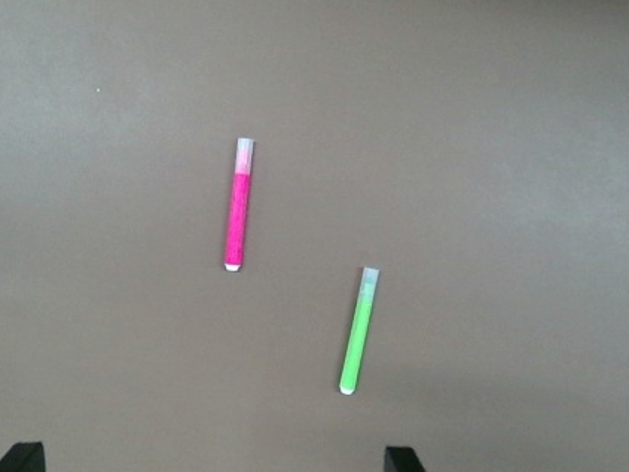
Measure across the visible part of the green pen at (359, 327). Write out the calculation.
True span ≈ 13.3 cm
Opposite edges: (346, 394), (371, 268)
Span in pixels = sqrt((371 - 346)^2 + (394 - 268)^2) = 128 px
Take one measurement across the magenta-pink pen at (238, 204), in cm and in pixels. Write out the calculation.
True span ≈ 13.1 cm
Opposite edges: (232, 270), (245, 139)
Span in pixels = sqrt((245 - 232)^2 + (270 - 139)^2) = 132 px
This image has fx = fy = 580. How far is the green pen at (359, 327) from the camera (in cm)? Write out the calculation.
Distance = focal length * true span / span in pixels = 580 * 13.3 / 128 = 60.3 cm
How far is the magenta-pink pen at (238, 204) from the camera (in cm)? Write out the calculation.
Distance = focal length * true span / span in pixels = 580 * 13.1 / 132 = 57.6 cm
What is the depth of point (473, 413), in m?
0.605
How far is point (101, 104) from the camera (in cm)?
57.9
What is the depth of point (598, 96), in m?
0.583
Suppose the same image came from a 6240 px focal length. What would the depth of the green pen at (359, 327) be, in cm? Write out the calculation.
Distance = focal length * true span / span in pixels = 6240 * 13.3 / 128 = 648.4 cm
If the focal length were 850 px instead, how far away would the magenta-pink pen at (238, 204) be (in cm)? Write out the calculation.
Distance = focal length * true span / span in pixels = 850 * 13.1 / 132 = 84.4 cm
